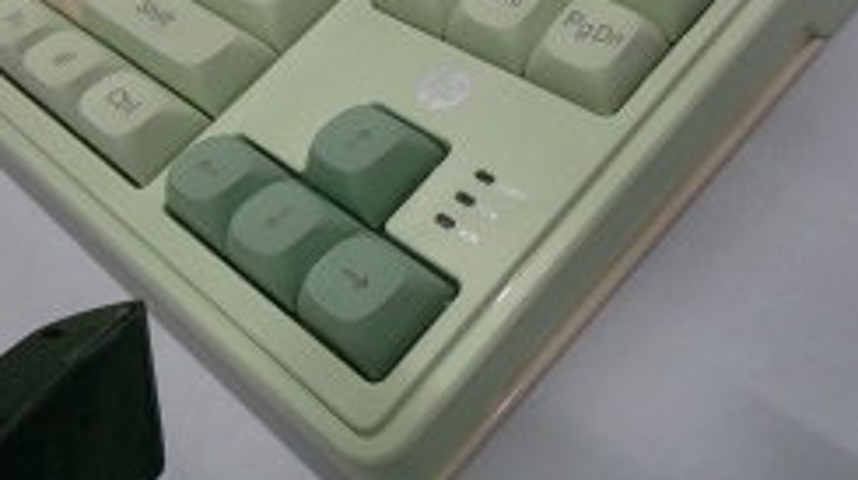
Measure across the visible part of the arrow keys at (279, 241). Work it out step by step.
Actual size ≈ 1.6 cm
Endpoints: (253, 275), (317, 196)
Size in the image = √((317 − 253)² + (275 − 196)²) = 102 px
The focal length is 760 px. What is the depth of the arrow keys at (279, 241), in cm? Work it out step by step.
Depth = focal length × actual size ÷ size in the image = 760 × 1.6 ÷ 102 = 11.9 cm
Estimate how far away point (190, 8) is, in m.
0.15
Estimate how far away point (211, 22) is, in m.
0.15
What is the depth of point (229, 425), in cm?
13.6
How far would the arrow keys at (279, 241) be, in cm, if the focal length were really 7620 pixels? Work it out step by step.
Depth = focal length × actual size ÷ size in the image = 7620 × 1.6 ÷ 102 = 119.5 cm
